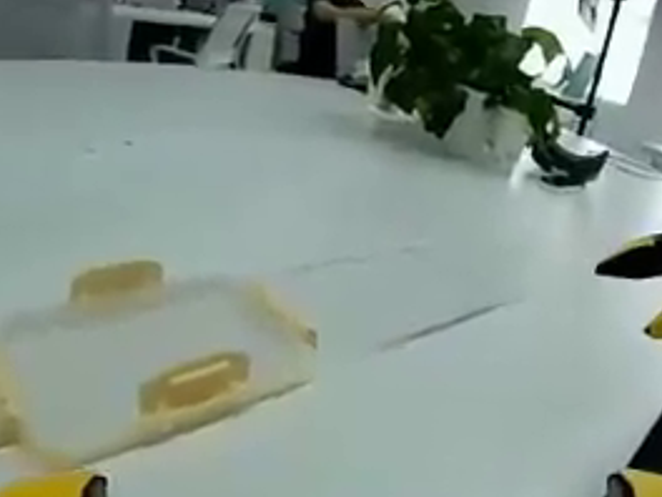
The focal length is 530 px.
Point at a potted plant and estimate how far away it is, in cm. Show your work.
Position in the image: (450, 69)
Opposite edges: (374, 44), (555, 112)
Apparent span = √((555 - 374)² + (112 - 44)²) = 193 px
Physical span ≈ 34.8 cm
Depth = focal length × physical span / apparent span = 530 × 34.8 / 193 = 95.6 cm
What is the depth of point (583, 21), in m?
2.085
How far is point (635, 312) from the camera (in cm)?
51.3
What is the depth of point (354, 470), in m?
0.241
